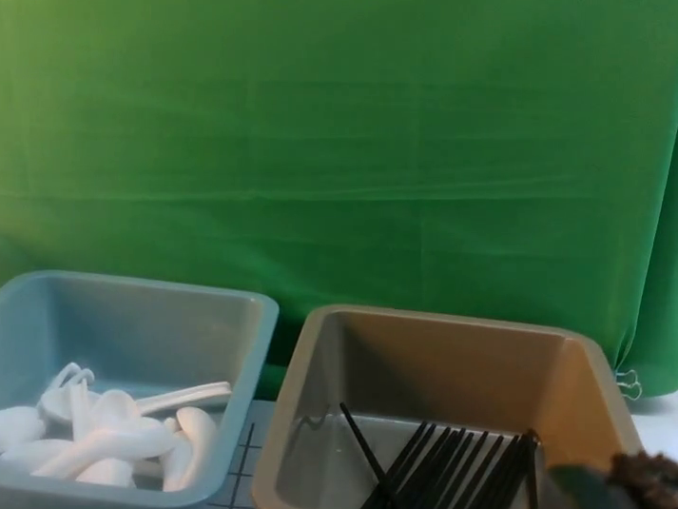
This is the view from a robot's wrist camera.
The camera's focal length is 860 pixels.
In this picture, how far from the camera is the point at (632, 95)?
638 mm.
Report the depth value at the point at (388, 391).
722 mm.
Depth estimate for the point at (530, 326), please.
701 mm.
